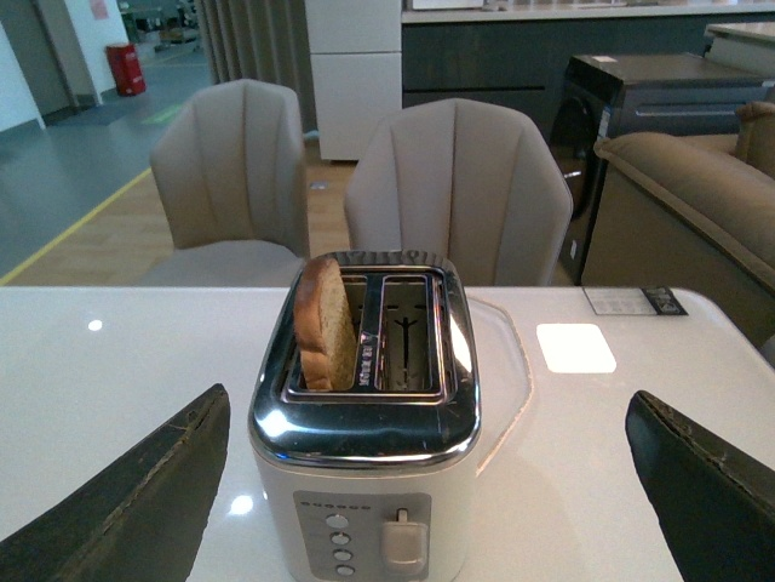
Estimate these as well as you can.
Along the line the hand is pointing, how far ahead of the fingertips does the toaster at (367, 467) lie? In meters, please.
around 0.111 meters
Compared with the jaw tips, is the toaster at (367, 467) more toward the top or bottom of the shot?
bottom
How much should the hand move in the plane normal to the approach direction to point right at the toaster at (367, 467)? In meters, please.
left by 0.020 meters, then down by 0.149 meters
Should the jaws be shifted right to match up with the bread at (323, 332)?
no
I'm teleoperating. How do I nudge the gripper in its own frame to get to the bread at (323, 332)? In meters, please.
left by 0.052 meters, then down by 0.116 meters, then forward by 0.196 meters
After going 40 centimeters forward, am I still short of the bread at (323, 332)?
no
